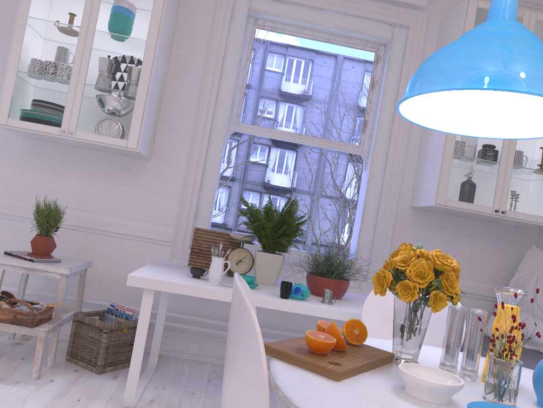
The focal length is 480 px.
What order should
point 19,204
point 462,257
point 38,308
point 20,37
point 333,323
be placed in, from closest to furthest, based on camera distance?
1. point 333,323
2. point 38,308
3. point 20,37
4. point 19,204
5. point 462,257

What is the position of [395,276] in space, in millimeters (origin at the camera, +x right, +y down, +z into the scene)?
(350, 205, 1350)

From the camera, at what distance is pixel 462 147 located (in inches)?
116

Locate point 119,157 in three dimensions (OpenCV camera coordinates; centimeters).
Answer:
(-101, -31, 317)

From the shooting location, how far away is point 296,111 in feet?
11.2

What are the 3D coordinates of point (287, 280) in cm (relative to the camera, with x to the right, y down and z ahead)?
(11, 51, 322)

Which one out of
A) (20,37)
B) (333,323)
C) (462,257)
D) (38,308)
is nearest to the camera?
(333,323)

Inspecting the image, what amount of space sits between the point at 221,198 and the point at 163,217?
11.0 feet

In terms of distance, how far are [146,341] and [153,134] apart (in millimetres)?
1357

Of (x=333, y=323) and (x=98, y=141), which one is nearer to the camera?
(x=333, y=323)

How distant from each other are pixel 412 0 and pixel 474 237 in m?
1.67

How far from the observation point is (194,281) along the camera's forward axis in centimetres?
232

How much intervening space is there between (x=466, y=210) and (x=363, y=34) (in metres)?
1.40

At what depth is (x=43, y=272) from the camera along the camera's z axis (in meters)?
2.57

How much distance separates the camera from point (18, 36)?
2760 mm

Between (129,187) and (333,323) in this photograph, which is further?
(129,187)

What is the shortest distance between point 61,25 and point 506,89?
8.15ft

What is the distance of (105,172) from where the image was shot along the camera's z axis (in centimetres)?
316

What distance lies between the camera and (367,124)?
3.44 metres

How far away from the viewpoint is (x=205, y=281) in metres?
2.36

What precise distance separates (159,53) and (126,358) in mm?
1801

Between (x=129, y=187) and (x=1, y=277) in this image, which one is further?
(x=129, y=187)

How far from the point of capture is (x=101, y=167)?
10.4ft
